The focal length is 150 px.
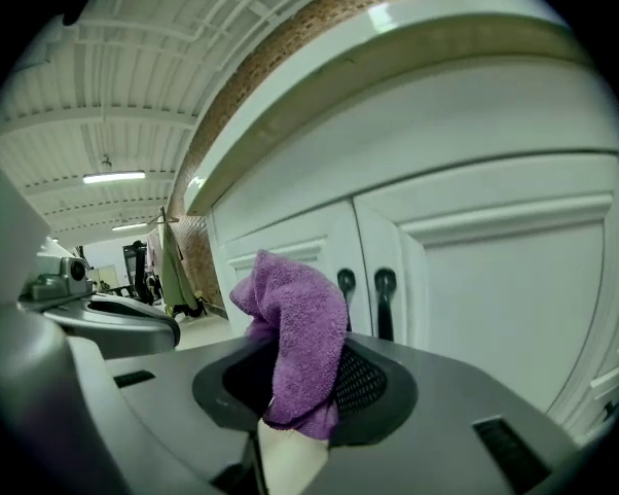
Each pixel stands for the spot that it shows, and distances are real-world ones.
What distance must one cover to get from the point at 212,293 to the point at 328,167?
2114 mm

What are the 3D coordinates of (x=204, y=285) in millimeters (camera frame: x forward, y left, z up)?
(1873, 1467, -522)

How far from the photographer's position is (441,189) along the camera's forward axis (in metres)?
0.085

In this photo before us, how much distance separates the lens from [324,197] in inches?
5.53

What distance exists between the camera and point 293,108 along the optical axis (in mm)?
118

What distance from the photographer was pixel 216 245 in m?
0.301

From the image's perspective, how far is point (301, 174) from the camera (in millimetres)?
151

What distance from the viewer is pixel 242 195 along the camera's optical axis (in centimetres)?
21.9

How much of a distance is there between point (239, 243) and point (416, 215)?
9.40 inches

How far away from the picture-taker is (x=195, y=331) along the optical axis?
1.278m

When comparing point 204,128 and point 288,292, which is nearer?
point 288,292

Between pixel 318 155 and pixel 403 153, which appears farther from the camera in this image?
pixel 318 155

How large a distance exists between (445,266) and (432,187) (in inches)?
2.21

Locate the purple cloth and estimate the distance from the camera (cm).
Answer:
(300, 330), 7.1 cm

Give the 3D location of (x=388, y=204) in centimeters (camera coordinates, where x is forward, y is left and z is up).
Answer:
(10.9, -6.0, 3.3)

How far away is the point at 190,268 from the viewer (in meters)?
2.225

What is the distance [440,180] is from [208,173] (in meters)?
0.269

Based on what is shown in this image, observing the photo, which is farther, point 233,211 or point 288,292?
point 233,211
